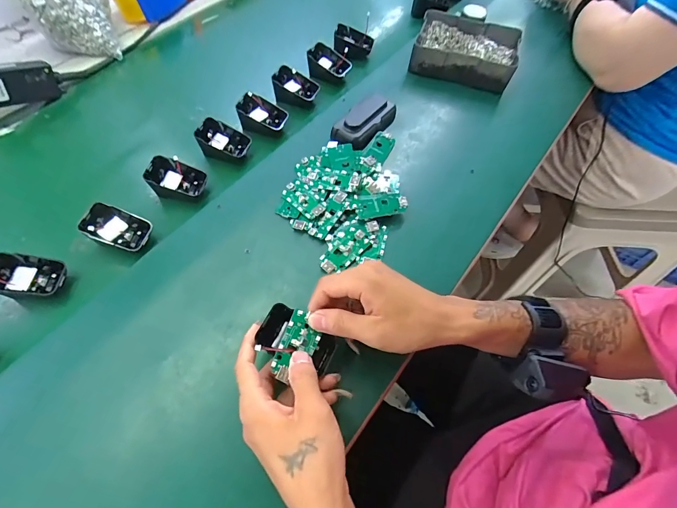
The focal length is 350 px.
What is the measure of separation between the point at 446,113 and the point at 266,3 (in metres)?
0.536

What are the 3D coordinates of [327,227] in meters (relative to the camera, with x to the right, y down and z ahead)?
(-0.015, -0.031, 0.412)

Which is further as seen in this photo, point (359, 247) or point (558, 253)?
point (558, 253)

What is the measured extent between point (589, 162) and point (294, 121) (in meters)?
0.609

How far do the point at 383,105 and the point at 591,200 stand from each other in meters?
0.540

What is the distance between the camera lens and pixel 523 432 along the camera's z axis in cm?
43.2

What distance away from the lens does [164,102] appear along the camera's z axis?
2.366 ft

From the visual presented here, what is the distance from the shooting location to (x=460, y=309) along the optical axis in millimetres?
312

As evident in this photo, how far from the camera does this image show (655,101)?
636mm

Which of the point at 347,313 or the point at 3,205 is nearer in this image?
the point at 347,313

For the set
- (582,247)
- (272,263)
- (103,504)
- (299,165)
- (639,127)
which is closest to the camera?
(103,504)

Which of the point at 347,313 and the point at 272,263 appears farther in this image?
the point at 272,263

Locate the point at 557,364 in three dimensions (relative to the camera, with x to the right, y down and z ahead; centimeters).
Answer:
(18.8, 9.6, 31.6)

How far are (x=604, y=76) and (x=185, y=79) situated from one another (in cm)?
79.4

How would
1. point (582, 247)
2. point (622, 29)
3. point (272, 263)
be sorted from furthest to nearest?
point (582, 247)
point (622, 29)
point (272, 263)

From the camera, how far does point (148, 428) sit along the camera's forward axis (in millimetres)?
304

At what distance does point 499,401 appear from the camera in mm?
491

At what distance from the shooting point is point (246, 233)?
41.2 cm

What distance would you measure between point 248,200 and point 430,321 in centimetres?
27.4

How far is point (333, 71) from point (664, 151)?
2.052ft

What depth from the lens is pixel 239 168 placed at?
1.567 ft

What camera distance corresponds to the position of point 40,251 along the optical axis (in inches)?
26.32

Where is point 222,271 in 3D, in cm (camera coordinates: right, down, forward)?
(-13.1, 2.0, 38.1)
